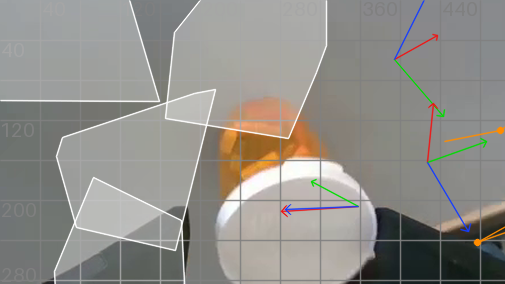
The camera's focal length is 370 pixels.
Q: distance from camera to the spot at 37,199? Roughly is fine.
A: 156 mm.
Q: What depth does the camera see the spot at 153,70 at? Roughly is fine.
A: 138 mm.
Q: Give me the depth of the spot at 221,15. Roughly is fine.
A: 132 mm.
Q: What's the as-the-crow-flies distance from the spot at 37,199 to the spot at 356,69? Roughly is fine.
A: 144 mm.
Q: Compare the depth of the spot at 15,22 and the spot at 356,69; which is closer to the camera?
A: The spot at 15,22.
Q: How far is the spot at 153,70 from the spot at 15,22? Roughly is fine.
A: 47 mm.
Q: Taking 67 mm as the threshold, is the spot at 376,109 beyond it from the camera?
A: Yes.
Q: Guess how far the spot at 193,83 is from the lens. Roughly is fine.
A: 142 mm.
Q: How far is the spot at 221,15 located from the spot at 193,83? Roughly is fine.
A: 27 mm.
